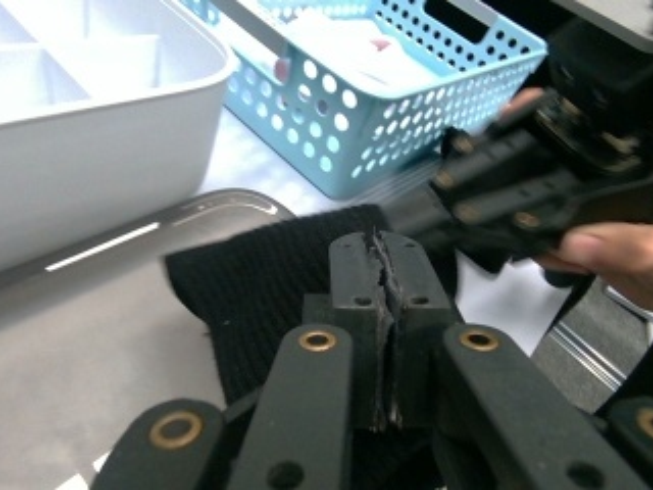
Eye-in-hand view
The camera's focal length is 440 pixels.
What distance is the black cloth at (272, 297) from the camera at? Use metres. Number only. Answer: 0.159
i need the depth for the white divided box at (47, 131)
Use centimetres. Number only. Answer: 14.6
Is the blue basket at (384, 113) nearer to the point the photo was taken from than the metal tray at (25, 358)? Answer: No
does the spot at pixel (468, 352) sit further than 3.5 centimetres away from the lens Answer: Yes
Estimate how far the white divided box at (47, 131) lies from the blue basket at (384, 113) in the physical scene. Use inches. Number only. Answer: 6.3
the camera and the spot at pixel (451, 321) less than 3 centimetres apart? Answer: No
